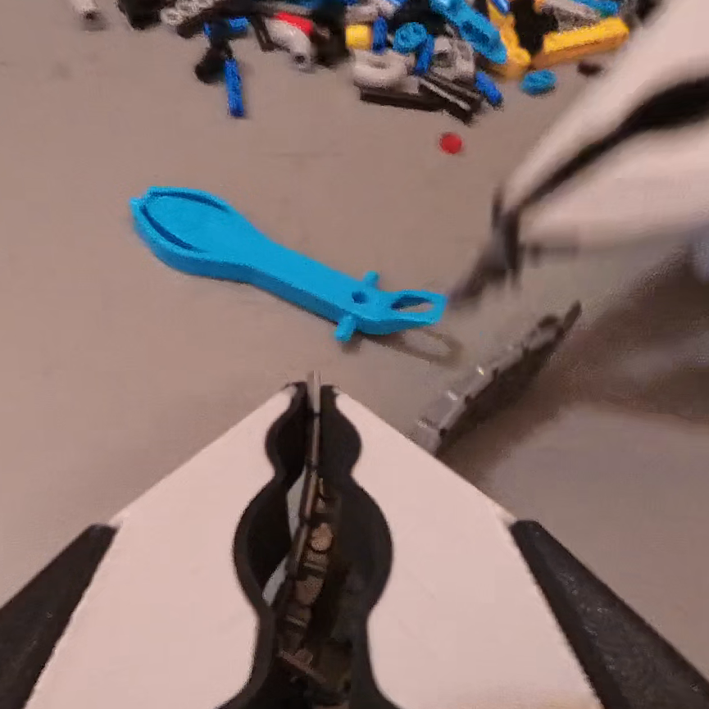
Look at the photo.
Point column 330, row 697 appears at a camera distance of 14.4 centimeters.
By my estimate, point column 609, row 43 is 31.6 centimeters from the camera.
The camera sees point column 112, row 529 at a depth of 8.9 centimeters.
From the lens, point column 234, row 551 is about 8.6 centimeters away.
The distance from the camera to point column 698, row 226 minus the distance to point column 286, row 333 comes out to -5.5 centimeters.
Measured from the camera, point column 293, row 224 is 22.5 centimeters away.
